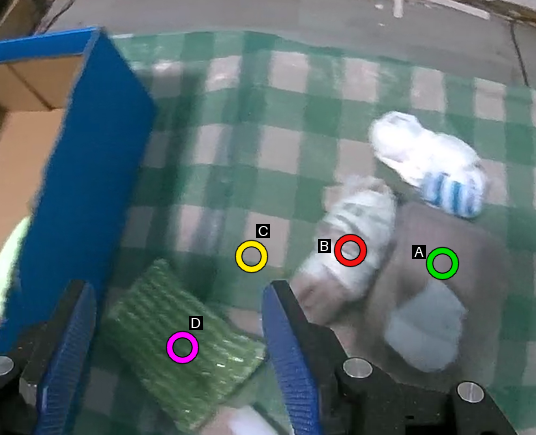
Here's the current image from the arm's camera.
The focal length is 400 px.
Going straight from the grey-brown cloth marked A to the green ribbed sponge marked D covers 18.9 centimetres.
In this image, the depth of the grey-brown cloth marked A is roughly 26.8 centimetres.
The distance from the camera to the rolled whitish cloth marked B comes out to 24.4 centimetres.
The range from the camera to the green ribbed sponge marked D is 25.6 centimetres.
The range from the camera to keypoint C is 28.5 centimetres.
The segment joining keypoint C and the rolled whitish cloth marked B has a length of 7.5 centimetres.
